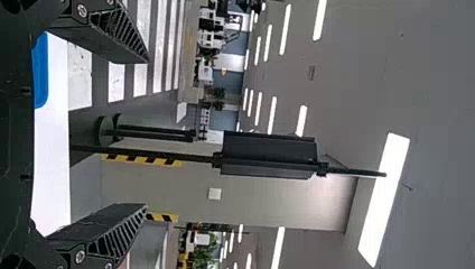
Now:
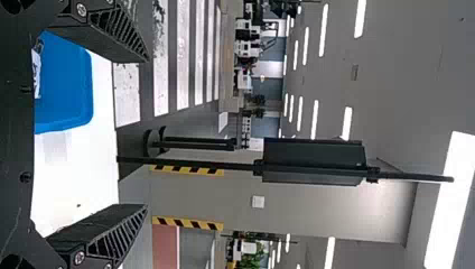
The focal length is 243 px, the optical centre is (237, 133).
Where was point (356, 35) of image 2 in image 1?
[315, 38]
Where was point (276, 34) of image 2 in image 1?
[239, 27]
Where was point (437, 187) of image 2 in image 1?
[373, 181]
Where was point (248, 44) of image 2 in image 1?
[211, 34]
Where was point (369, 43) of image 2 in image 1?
[326, 46]
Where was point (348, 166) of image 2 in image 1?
[302, 161]
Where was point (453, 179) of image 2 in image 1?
[385, 175]
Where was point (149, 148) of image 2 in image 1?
[101, 136]
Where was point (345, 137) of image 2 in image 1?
[299, 133]
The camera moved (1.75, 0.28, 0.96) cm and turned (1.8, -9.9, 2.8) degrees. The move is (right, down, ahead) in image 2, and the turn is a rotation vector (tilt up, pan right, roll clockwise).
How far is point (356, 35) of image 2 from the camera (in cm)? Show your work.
Same point in image 1: (315, 38)
Lens distortion: small
With the camera's turn undone = (315, 38) rotated by (-1.8, 9.9, -2.8) degrees = (358, 35)
Disparity in x = 358 − 356 = 2 px, too small to triangulate
Estimated depth ≈ 380.1 cm
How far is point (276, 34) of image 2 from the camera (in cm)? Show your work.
Same point in image 1: (239, 27)
Lens distortion: small
With the camera's turn undone = (239, 27) rotated by (-1.8, 9.9, -2.8) degrees = (276, 34)
Disparity in x = 276 − 276 = 0 px, too small to triangulate
Estimated depth ≈ 998.9 cm
